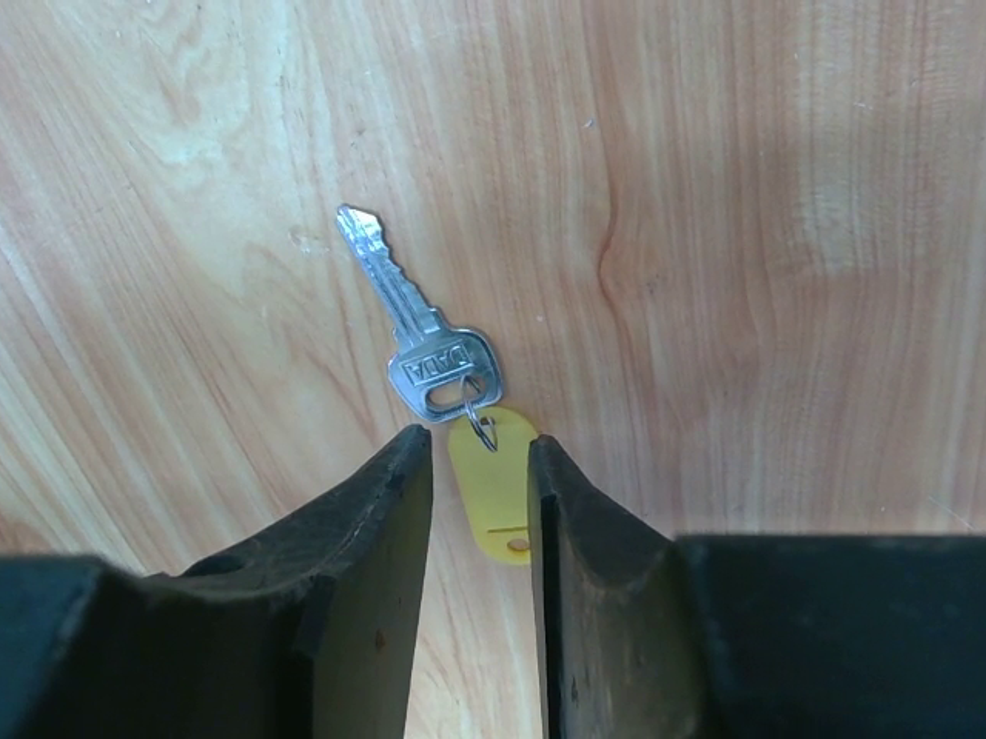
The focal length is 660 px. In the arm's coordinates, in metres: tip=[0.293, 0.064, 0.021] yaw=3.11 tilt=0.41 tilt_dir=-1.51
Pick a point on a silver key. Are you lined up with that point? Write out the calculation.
Silver key: at (444, 357)
Where the gripper would land: (480, 424)
Error right in the image ≈ -0.007 m
Error up in the image ≈ 0.018 m
Image right, in the arm's axes = (cos(yaw), sin(yaw)) = (cos(3.11), sin(3.11)) = (-1.000, 0.032)
Image up, in the arm's axes = (-sin(yaw), cos(yaw)) = (-0.032, -1.000)
Move = error right * image right + error up * image up = -0.007 * (-1.000, 0.032) + 0.018 * (-0.032, -1.000) = (0.006, -0.018) m
Goal = tip + move = (0.293, 0.064) + (0.006, -0.018) = (0.299, 0.046) m
Length of the move = sqrt(0.006^2 + (-0.018)^2) = 0.019 m
Lined up (within 0.02 m)? 0.019 < 0.02, so yes
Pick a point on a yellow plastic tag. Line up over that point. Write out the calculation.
Yellow plastic tag: at (489, 470)
Where the gripper would land: (480, 424)
Error right in the image ≈ 0.002 m
Error up in the image ≈ -0.013 m
Image right, in the arm's axes = (cos(yaw), sin(yaw)) = (cos(3.11), sin(3.11)) = (-1.000, 0.032)
Image up, in the arm's axes = (-sin(yaw), cos(yaw)) = (-0.032, -1.000)
Move = error right * image right + error up * image up = 0.002 * (-1.000, 0.032) + (-0.013) * (-0.032, -1.000) = (-0.002, 0.013) m
Goal = tip + move = (0.293, 0.064) + (-0.002, 0.013) = (0.291, 0.077) m
Length of the move = sqrt((-0.002)^2 + 0.013^2) = 0.013 m
Lined up before moving (within 0.02 m)? 0.013 < 0.02, so yes
